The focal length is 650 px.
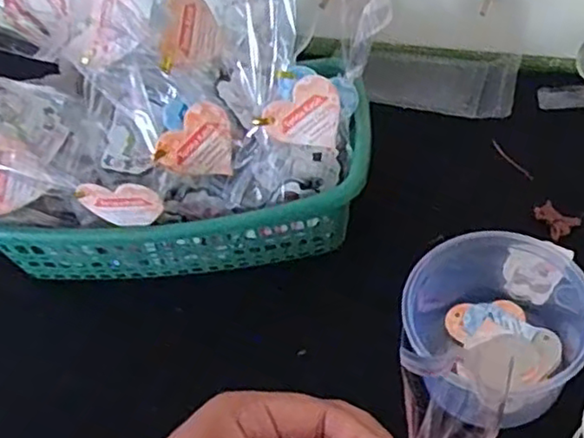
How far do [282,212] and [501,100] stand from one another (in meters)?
0.223

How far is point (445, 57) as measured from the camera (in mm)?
550

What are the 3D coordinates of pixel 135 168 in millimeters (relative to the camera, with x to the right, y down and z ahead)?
(-85, -29, 398)

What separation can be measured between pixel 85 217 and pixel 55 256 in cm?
4.1

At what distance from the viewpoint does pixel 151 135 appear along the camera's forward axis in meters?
0.383

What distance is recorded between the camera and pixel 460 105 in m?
0.505

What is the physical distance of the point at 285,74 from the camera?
393 mm

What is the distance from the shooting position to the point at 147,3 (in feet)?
1.366

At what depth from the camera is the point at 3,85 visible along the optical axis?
0.413m

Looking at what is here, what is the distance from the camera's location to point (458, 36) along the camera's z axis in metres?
0.551

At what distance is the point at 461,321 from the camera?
36.7 centimetres

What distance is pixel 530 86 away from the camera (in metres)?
0.495

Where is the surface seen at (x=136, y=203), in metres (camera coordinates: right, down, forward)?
(-0.079, -0.008, 0.370)

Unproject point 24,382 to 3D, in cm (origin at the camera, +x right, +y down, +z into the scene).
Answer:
(-25.0, 16.0, 69.2)
